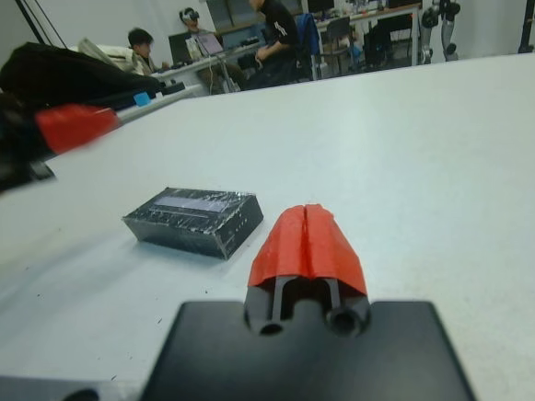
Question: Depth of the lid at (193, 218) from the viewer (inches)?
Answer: 8.8 inches

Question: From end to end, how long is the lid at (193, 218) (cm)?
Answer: 12.5 centimeters

